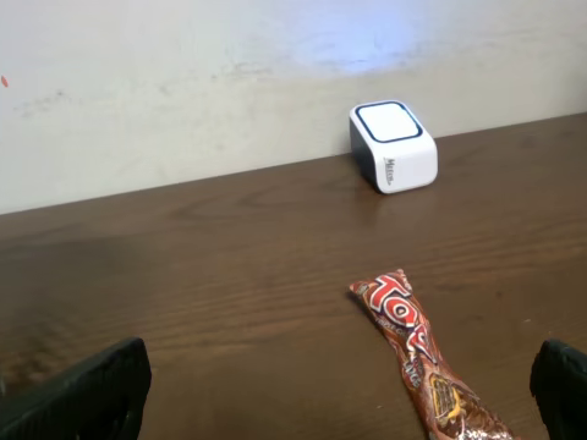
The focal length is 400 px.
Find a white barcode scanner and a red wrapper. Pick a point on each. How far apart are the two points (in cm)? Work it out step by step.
White barcode scanner: at (393, 144), depth ≈ 49.6 cm
Red wrapper: at (455, 414), depth ≈ 23.4 cm
Offset across the image ≈ 21.0 cm
Depth offset = 49.6 − 23.4 = 26.2 cm
Straight-line distance = √(offset across the image² + depth offset²) = √(21.0² + 26.2²) = 33.6 cm
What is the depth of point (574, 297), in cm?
33.9
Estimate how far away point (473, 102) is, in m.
0.668
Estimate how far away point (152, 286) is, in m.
0.387
